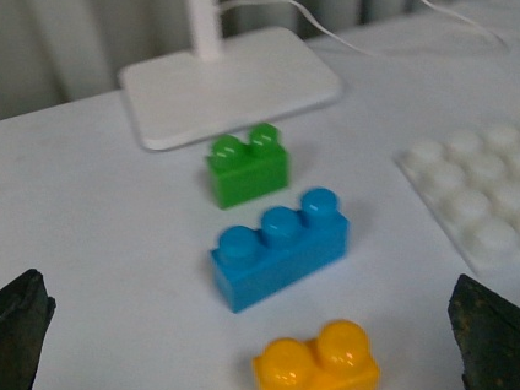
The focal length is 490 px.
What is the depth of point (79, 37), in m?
0.575
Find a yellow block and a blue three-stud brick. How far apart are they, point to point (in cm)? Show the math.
Yellow block: pixel (317, 378), depth ≈ 25.4 cm
Blue three-stud brick: pixel (254, 261), depth ≈ 31.4 cm
Gap in the image plane ≈ 5.9 cm
Depth gap = 31.4 - 25.4 = 6.0 cm
Total distance = √(gap in the image plane² + depth gap²) = √(5.9² + 6.0²) = 8.4 cm
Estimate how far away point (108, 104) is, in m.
0.570
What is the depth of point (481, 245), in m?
0.329
